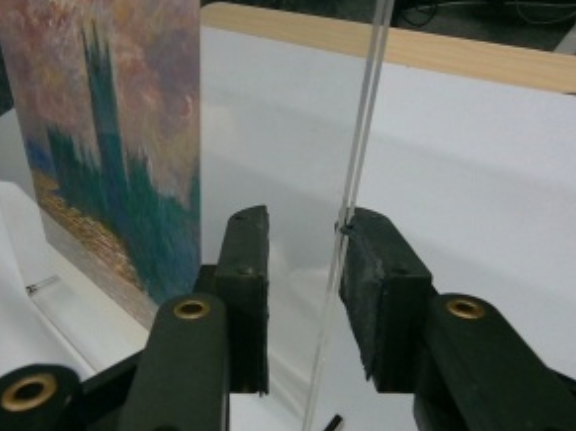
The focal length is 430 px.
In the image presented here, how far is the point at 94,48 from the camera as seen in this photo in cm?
13.2

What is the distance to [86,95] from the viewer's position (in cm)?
15.2

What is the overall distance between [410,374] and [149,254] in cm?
10.9

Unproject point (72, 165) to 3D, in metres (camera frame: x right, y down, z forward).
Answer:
(-0.092, -0.022, 0.179)

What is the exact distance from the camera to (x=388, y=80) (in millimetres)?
427

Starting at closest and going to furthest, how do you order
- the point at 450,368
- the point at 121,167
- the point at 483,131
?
the point at 450,368, the point at 121,167, the point at 483,131

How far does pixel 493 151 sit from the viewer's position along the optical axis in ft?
1.118

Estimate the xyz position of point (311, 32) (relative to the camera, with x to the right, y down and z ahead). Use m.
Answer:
(0.004, -0.033, 0.077)

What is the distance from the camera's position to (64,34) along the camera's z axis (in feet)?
0.479

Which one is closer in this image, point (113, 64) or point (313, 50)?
point (313, 50)

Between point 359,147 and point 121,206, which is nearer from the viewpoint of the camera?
point 359,147

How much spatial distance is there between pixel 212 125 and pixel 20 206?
19.4 centimetres

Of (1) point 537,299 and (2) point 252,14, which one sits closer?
(2) point 252,14

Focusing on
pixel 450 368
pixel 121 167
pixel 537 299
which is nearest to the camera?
pixel 450 368

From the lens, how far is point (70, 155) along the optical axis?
0.177 meters

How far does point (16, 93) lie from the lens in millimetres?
189

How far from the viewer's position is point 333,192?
83 millimetres

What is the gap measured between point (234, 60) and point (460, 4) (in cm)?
196.2

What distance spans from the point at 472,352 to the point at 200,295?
0.042 metres

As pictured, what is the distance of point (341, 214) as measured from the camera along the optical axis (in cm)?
8.4

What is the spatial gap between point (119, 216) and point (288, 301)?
0.326 feet

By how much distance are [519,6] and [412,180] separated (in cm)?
168.8

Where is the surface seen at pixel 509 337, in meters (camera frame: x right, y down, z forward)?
(0.034, 0.019, 0.067)
